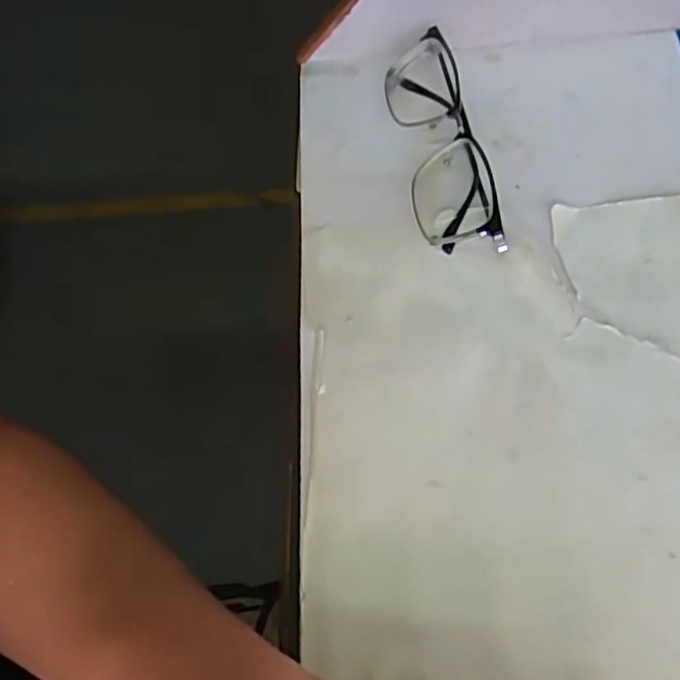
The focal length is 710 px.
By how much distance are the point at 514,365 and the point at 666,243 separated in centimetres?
10.5

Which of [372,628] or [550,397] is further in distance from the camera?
[550,397]

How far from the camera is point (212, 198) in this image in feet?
4.672

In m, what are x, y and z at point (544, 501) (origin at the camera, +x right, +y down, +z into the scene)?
(0.080, 0.063, 0.278)

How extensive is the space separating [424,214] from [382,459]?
0.432 ft

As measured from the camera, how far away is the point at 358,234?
36.6cm

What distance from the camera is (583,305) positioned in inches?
12.79

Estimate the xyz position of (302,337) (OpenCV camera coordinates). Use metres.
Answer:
(-0.017, -0.001, 0.328)

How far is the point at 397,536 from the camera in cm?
28.1

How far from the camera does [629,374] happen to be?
30.7 centimetres

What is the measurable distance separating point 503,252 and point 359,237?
0.242ft

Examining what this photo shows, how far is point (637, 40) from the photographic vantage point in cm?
41.2

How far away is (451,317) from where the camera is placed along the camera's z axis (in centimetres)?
33.0

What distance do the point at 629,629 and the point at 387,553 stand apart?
0.091m

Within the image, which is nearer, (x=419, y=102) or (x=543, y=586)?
(x=543, y=586)

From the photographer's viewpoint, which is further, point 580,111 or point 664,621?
point 580,111

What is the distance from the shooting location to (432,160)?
1.227 ft

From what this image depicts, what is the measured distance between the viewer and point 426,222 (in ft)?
1.168

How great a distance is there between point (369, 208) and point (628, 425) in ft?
0.549

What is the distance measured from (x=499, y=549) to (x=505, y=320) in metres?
0.103

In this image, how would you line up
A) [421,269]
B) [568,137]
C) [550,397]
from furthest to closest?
[568,137], [421,269], [550,397]

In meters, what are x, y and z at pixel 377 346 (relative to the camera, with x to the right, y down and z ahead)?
(0.017, 0.003, 0.325)

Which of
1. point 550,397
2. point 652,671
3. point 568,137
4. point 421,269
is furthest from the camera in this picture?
point 568,137
